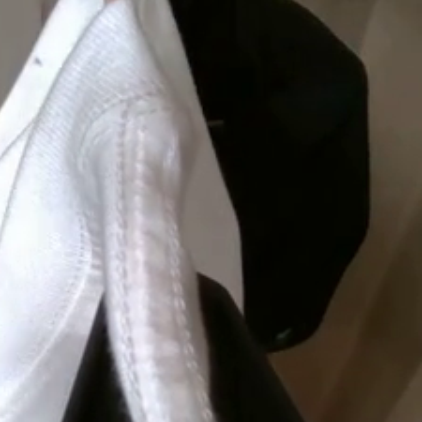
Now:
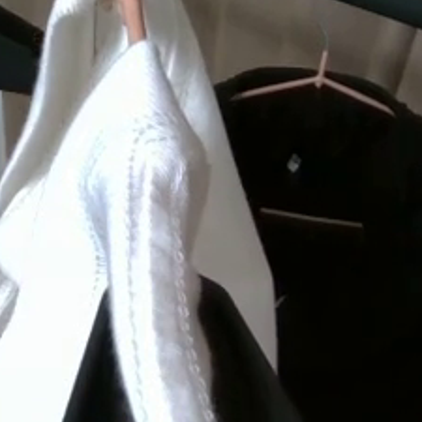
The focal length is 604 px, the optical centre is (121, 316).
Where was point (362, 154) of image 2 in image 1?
[204, 36]
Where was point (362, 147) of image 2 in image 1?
[203, 27]
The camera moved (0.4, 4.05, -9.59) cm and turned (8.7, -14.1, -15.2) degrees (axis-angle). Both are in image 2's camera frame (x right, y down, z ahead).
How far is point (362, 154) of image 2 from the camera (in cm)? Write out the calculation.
Match in image 1: (204, 36)
Lens distortion: small
With the camera's turn undone = (204, 36) rotated by (-8.7, 14.1, 15.2) degrees = (416, 174)
Parallax in x = 416 - 362 = 54 px
Pixels from centre = 416 - 121 = 295 px
Depth = (focal length · move right - pixels from centre · move ahead) / parallax = (604 · 0.4 - 295 · (-9.59)) / 54 = (241.6 - (-2829.05)) / 54 = 3070.65 / 54 = 56.9 cm
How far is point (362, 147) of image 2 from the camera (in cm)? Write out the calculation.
Match in image 1: (203, 27)
Lens distortion: small
With the camera's turn undone = (203, 27) rotated by (-8.7, 14.1, 15.2) degrees = (417, 166)
Parallax in x = 417 - 362 = 55 px
Pixels from centre = 417 - 121 = 296 px
Depth = (focal length · move right - pixels from centre · move ahead) / parallax = (604 · 0.4 - 296 · (-9.59)) / 55 = (241.6 - (-2838.64)) / 55 = 3080.24 / 55 = 56.0 cm
